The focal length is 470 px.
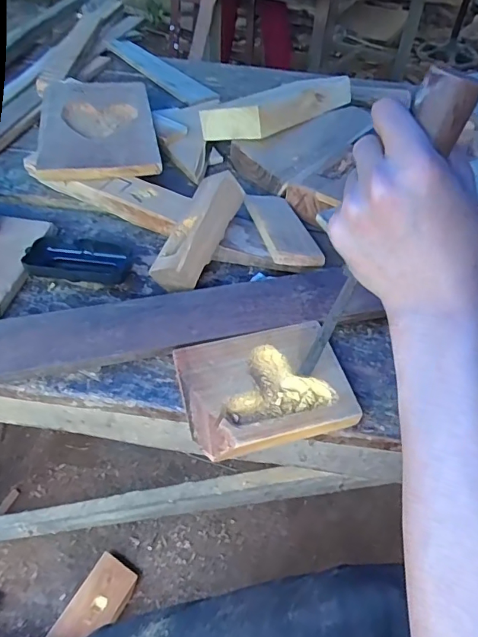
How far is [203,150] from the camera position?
67.6 cm

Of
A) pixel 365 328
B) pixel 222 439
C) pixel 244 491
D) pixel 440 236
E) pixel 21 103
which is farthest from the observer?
pixel 21 103

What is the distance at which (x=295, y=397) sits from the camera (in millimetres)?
423

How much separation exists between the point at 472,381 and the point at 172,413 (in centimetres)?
25.7

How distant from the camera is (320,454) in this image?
0.488 metres

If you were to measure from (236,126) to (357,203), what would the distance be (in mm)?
398

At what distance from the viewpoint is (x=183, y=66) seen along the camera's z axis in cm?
94.9

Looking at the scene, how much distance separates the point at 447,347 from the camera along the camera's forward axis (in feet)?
0.899

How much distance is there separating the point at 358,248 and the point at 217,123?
41.9 cm

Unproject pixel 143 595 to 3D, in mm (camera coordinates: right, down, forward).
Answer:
(-185, 540, 923)

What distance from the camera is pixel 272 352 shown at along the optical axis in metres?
0.442

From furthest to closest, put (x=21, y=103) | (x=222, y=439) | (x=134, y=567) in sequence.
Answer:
1. (x=134, y=567)
2. (x=21, y=103)
3. (x=222, y=439)

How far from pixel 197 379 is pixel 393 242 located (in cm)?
21.2

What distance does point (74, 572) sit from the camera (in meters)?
0.954

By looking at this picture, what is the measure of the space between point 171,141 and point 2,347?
38.3 cm

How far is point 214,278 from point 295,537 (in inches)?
28.11

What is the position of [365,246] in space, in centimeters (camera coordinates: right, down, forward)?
(7.8, -4.5, 29.4)

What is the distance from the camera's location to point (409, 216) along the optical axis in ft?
0.880

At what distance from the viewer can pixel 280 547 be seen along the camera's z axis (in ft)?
3.281

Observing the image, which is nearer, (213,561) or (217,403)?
(217,403)

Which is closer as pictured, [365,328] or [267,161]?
[365,328]

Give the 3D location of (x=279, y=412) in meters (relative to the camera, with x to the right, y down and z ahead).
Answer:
(0.035, 0.083, 0.417)

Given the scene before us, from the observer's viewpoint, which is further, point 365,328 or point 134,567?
point 134,567
